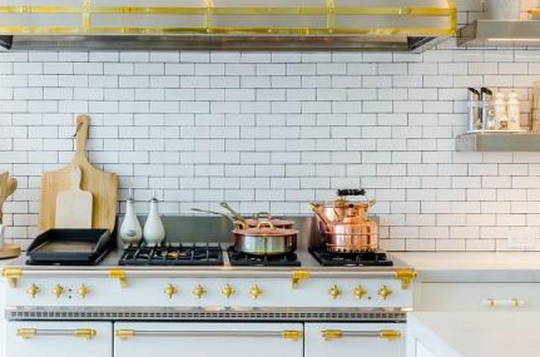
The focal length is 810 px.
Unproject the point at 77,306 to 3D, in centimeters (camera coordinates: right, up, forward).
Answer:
(-76, -50, 313)

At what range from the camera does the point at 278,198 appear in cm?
386

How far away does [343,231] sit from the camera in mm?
3533

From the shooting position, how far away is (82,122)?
12.3 feet

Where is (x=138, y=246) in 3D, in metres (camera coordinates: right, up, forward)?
(-0.59, -0.30, 3.57)

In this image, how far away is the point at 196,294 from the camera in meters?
3.15

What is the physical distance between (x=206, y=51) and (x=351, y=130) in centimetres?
78

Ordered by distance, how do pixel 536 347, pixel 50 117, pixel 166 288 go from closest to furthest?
pixel 536 347
pixel 166 288
pixel 50 117

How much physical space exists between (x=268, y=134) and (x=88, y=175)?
0.87 metres

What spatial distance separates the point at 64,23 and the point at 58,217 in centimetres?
100

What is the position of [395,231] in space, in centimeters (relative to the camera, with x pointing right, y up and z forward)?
(59, -25, 391)

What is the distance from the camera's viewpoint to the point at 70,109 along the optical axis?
3.78 metres

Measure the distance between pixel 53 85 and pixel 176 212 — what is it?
0.84m

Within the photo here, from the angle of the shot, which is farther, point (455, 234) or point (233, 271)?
point (455, 234)

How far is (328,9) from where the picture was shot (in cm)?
317

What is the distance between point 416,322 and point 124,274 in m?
1.40

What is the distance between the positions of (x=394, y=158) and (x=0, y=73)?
75.3 inches

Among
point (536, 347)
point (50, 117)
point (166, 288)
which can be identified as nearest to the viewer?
point (536, 347)

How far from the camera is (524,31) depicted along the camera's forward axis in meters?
3.58

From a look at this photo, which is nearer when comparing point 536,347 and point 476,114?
point 536,347

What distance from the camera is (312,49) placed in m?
3.77

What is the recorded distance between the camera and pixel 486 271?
10.9ft
